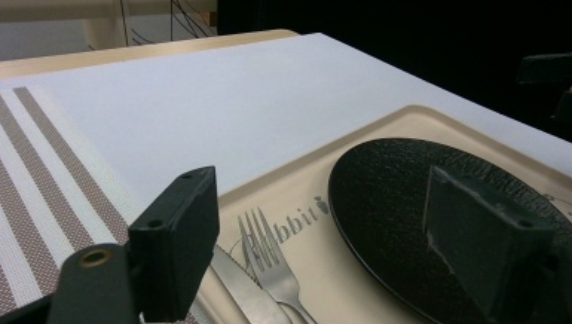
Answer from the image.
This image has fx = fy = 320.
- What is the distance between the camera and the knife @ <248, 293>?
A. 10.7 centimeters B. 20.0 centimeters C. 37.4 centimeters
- B.
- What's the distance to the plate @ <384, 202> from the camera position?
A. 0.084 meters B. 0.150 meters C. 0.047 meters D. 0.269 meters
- D.
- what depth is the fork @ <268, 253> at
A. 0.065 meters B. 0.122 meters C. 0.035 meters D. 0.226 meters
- D.
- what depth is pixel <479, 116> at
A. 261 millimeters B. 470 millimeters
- B.
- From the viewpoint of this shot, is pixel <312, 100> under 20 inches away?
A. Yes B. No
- A.
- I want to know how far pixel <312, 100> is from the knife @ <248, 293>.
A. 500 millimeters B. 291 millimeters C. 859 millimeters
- B.
